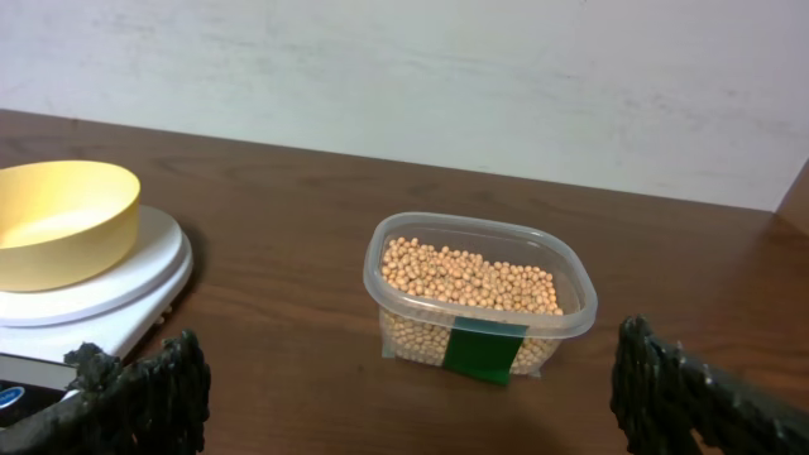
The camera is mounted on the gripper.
the pale-yellow bowl @ (57, 220) lateral position vs fingertips = left: 27.2cm
the pale-yellow bowl @ (57, 220) depth along approach from the gripper tips = 21.8cm
axial distance tip to the white scale @ (89, 310) = 14.4cm
the white scale @ (89, 310) left/right from fingers = left: 20.4cm
